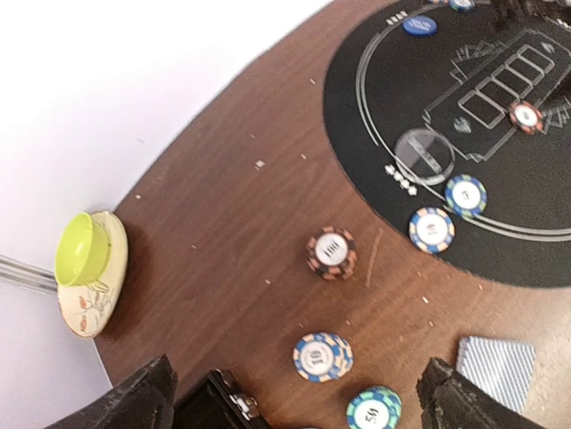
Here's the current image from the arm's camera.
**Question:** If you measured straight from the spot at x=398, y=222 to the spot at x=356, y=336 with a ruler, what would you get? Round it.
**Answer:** 11 centimetres

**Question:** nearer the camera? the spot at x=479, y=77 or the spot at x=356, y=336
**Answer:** The spot at x=356, y=336

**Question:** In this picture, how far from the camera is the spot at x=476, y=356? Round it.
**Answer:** 19 centimetres

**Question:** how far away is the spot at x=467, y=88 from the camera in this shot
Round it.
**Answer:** 29 centimetres

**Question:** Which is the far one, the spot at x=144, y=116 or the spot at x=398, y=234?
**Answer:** The spot at x=144, y=116

